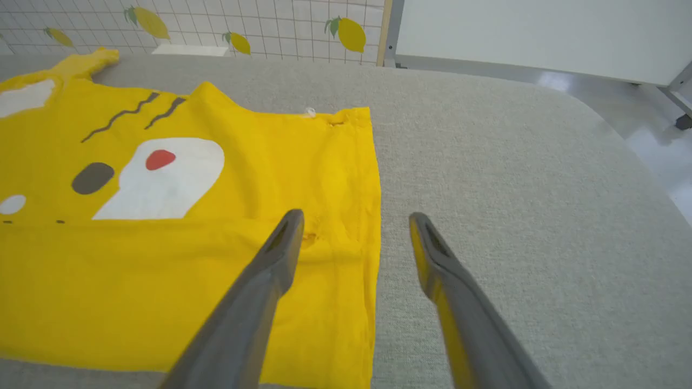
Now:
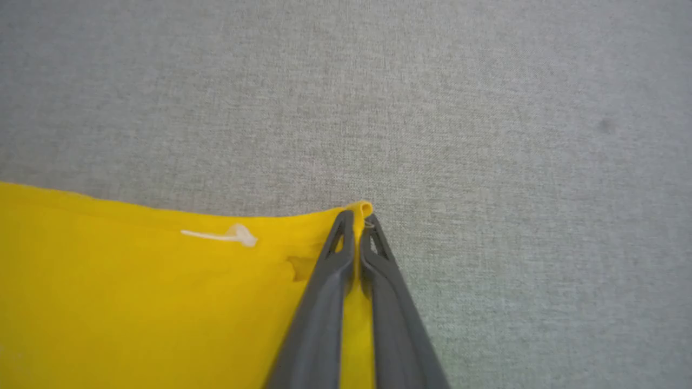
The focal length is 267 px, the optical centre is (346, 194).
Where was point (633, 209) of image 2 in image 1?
[526, 181]
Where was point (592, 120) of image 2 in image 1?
[497, 143]
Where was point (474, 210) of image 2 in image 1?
[437, 176]
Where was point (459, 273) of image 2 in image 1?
[431, 200]
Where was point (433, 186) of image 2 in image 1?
[415, 165]
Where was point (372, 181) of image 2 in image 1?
[384, 162]
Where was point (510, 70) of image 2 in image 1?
[450, 122]
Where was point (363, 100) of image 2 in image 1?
[377, 132]
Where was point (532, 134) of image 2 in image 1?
[465, 148]
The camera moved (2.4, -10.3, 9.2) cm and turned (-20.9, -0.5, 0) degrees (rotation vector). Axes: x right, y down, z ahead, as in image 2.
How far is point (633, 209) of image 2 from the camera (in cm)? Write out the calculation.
Same point in image 1: (526, 181)
Lens distortion: too large to triangulate
Depth: about 12.5 cm
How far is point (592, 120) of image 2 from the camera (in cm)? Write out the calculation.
Same point in image 1: (497, 143)
Lens distortion: too large to triangulate
Depth: about 13.7 cm
